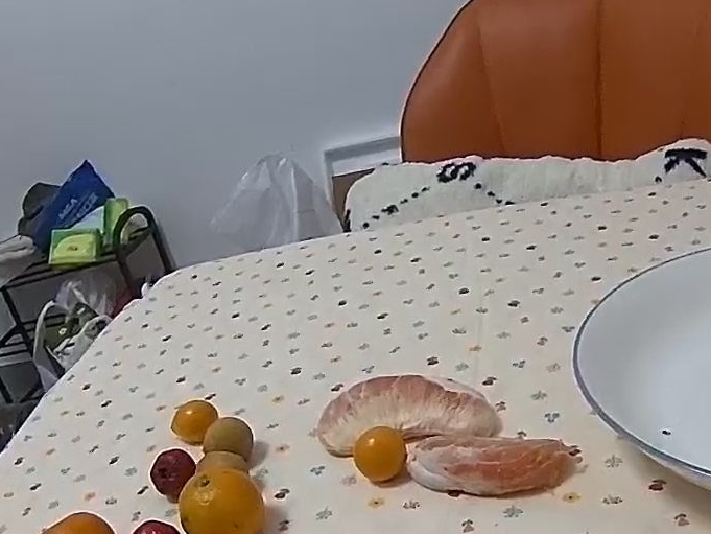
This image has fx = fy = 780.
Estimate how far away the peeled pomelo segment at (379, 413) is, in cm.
39.7
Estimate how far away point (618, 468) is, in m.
0.333
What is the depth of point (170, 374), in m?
0.500
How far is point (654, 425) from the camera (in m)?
0.337
